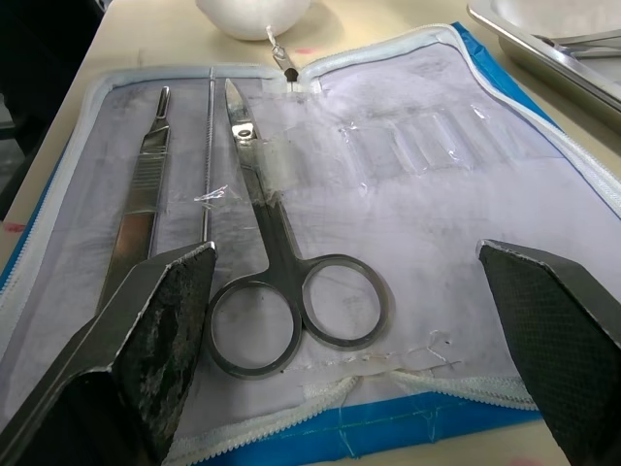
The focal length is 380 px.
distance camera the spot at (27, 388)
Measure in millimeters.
83
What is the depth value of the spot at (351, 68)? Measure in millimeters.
179
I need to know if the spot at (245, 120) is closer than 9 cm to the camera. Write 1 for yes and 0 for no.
0
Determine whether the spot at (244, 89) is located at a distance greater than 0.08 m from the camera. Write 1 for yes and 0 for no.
1
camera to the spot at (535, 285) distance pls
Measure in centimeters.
7.4
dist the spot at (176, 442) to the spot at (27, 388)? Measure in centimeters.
3.8
